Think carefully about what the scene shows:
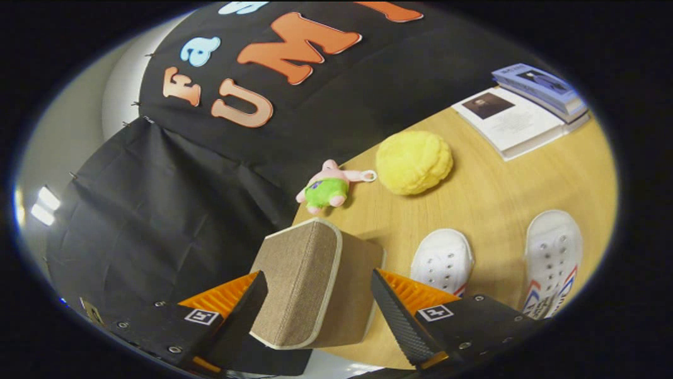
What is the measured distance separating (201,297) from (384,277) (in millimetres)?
126

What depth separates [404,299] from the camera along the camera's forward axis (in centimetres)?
9.7

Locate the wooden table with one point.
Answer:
(495, 188)

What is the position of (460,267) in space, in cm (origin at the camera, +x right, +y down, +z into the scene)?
(16.5, 9.8, 19.5)

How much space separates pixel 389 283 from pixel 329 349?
288mm

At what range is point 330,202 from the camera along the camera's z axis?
541 mm

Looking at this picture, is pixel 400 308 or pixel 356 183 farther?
pixel 356 183

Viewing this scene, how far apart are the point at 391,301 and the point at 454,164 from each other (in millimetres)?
318

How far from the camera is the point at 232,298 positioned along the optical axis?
0.088 meters

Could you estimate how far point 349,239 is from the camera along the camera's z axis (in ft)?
0.968

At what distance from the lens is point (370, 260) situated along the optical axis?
308mm

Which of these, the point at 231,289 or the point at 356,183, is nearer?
the point at 231,289

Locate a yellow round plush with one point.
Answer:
(413, 162)

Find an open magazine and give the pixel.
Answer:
(514, 122)

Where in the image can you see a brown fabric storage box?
[312,283]

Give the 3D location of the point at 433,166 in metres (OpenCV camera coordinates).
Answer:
(0.173, -0.041, 0.306)

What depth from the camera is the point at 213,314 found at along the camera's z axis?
0.209 ft

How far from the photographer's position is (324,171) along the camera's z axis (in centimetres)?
59.7

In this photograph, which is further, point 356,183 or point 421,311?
point 356,183

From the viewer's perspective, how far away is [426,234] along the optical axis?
28.5cm

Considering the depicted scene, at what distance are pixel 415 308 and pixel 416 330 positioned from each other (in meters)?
0.022
